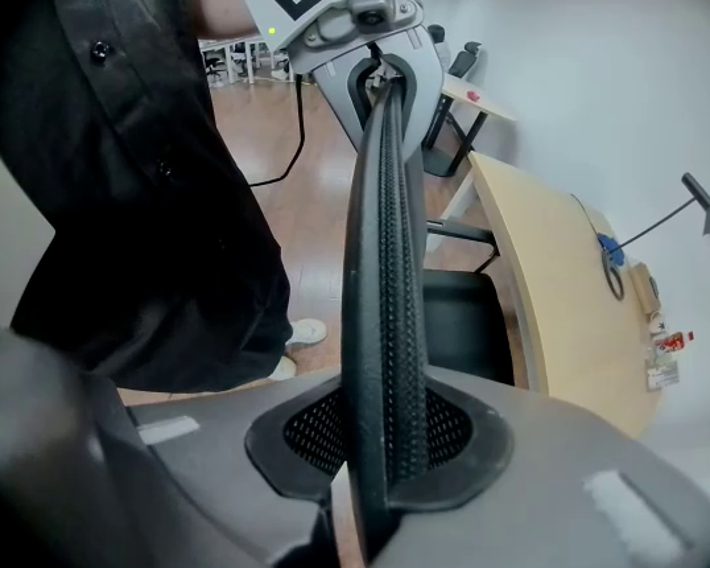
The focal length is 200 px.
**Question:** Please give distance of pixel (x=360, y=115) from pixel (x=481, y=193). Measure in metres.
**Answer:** Approx. 0.549 m

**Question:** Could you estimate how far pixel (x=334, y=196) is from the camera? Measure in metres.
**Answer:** Approx. 1.365 m

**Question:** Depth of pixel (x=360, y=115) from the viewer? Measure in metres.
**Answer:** Approx. 0.123 m

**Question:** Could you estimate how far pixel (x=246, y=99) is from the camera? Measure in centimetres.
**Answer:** Approx. 192.3 cm

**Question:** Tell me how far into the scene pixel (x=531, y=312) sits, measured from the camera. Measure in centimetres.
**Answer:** Approx. 31.0 cm

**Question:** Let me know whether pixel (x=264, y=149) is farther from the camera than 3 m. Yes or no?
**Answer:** No

